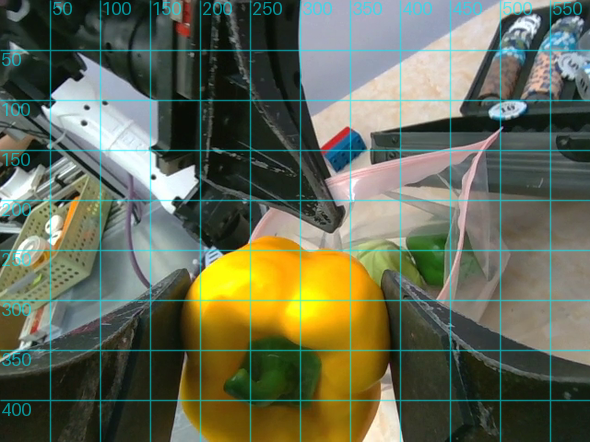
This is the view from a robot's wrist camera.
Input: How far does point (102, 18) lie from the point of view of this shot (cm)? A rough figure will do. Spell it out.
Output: twenty-two centimetres
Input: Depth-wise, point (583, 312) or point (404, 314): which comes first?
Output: point (404, 314)
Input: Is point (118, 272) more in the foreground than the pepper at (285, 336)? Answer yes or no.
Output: no
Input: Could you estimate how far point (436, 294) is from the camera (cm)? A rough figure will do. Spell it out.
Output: forty-one centimetres
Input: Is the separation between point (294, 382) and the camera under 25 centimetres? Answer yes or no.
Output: yes
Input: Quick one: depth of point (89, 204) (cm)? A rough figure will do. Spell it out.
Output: ninety-three centimetres
